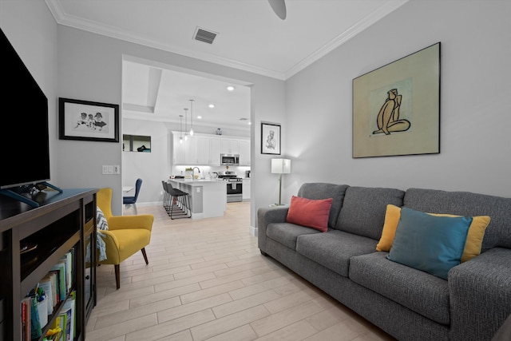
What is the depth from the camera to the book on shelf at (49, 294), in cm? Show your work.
Opposite edges: (42, 278), (52, 312)
Actual size across the line of sight ~ 17.0 cm
Size in pixels = sqrt((52 - 42)**2 + (312 - 278)**2) = 35 px
Focal length ~ 230 px
Distance = focal length * actual size / size in pixels = 230 * 17.0 / 35 = 111.7 cm
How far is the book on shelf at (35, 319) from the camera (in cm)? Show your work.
Opposite edges: (34, 297), (36, 340)
Actual size across the line of sight ~ 18.7 cm
Size in pixels = sqrt((36 - 34)**2 + (340 - 297)**2) = 43 px
Distance = focal length * actual size / size in pixels = 230 * 18.7 / 43 = 100.0 cm
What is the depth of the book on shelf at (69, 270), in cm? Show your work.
Opposite edges: (69, 251), (68, 292)
Actual size across the line of sight ~ 25.0 cm
Size in pixels = sqrt((69 - 68)**2 + (292 - 251)**2) = 41 px
Distance = focal length * actual size / size in pixels = 230 * 25.0 / 41 = 140.2 cm
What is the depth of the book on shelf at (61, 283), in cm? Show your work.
Opposite edges: (59, 263), (60, 300)
Actual size across the line of sight ~ 21.0 cm
Size in pixels = sqrt((60 - 59)**2 + (300 - 263)**2) = 37 px
Distance = focal length * actual size / size in pixels = 230 * 21.0 / 37 = 130.5 cm
